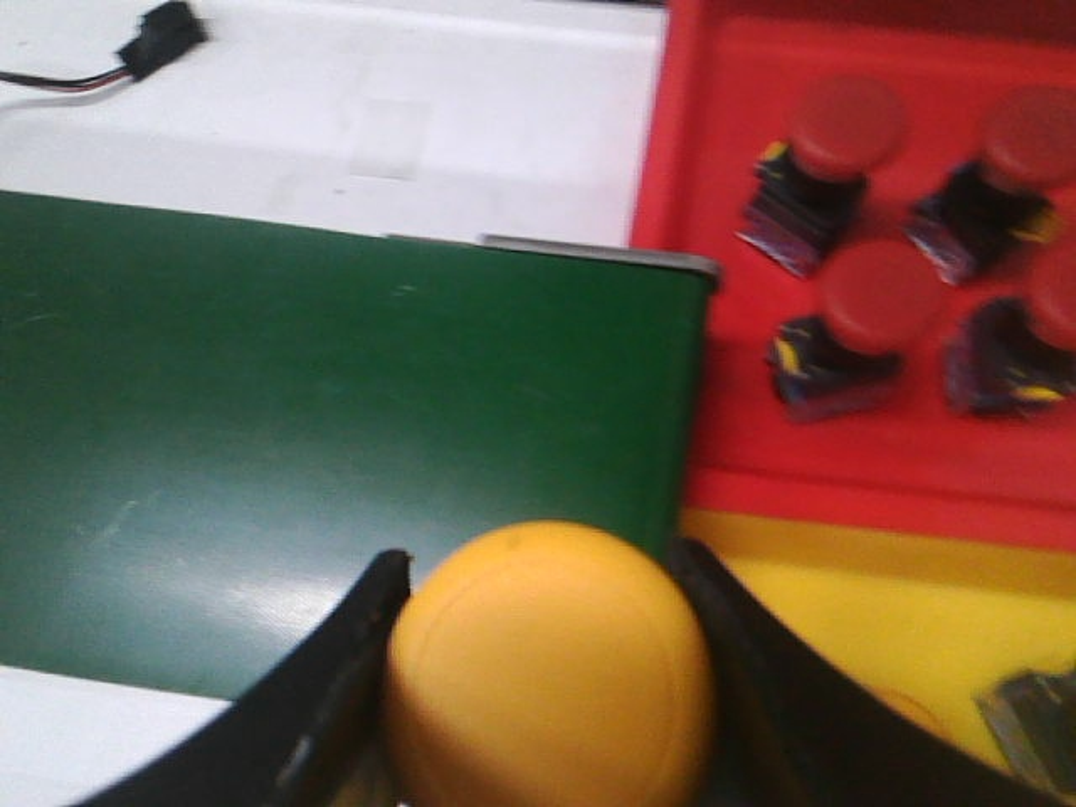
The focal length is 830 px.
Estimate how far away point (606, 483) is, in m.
0.243
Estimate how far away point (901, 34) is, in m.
0.371
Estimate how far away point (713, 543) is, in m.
0.293
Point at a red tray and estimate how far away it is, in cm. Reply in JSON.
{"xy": [910, 466], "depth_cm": 30.6}
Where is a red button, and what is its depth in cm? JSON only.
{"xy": [883, 293], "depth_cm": 24.8}
